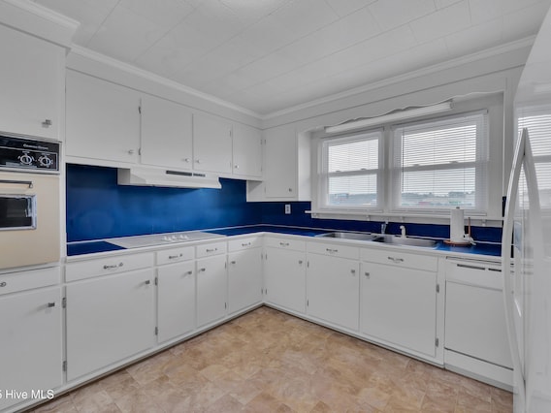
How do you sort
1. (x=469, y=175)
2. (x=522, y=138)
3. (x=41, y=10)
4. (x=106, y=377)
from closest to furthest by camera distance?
(x=522, y=138) → (x=41, y=10) → (x=106, y=377) → (x=469, y=175)

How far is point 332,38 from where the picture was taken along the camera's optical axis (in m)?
2.10

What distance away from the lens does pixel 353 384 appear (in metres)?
2.08

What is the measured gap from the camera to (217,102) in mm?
3304

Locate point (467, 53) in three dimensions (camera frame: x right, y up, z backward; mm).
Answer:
(1555, 1239, -2300)

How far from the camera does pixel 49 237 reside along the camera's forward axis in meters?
1.85

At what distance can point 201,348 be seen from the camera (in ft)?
8.43

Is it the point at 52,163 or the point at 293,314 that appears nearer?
the point at 52,163

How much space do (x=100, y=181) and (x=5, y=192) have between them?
100cm

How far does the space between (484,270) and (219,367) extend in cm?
213

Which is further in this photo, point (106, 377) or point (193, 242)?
point (193, 242)

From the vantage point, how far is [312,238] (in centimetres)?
301

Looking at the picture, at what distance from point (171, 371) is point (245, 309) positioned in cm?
116

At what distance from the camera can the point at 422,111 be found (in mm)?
2632

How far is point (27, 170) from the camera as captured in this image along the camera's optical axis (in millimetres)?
1770

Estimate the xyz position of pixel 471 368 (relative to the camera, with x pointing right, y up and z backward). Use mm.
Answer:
(1461, -1209, -2107)

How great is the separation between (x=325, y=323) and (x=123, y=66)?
10.1ft

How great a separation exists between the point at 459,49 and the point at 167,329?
3.36 meters

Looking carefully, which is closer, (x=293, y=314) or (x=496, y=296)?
(x=496, y=296)

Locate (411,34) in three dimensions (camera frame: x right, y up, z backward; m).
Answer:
(0.98, 1.24, -2.04)

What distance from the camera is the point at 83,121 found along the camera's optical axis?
2294 millimetres

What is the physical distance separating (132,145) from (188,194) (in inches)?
38.5

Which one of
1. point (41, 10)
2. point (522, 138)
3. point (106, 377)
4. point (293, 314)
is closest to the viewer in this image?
point (522, 138)
